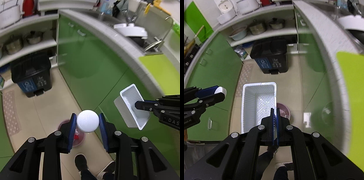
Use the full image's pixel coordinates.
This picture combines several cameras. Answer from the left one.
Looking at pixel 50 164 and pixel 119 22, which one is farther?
pixel 119 22

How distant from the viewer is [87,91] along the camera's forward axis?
644 mm

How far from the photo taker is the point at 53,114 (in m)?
0.876

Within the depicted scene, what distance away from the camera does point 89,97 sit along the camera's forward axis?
648 millimetres

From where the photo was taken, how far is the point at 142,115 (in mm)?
163

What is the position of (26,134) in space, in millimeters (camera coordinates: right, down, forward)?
(-663, 458, 676)

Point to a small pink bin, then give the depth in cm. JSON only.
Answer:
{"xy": [81, 138], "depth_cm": 62.0}

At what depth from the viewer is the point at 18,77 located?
594mm

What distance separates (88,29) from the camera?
350 mm

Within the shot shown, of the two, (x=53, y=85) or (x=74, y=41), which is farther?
(x=53, y=85)

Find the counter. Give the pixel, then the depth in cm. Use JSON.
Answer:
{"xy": [115, 36], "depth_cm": 30.1}

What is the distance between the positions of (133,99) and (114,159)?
2.876 ft

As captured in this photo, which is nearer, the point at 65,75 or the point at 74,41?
the point at 74,41

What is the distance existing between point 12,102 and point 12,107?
0.212 feet

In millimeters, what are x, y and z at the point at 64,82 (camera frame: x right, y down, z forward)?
(-329, -97, 1119)

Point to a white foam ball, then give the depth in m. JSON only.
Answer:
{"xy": [88, 121], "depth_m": 0.113}

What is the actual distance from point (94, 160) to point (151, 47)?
1029 millimetres

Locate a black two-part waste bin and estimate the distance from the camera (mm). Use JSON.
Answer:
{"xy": [33, 76], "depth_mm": 680}

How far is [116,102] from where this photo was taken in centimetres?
16.1

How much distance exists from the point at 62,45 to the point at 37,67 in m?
0.306

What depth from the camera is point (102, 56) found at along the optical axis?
1.215 ft
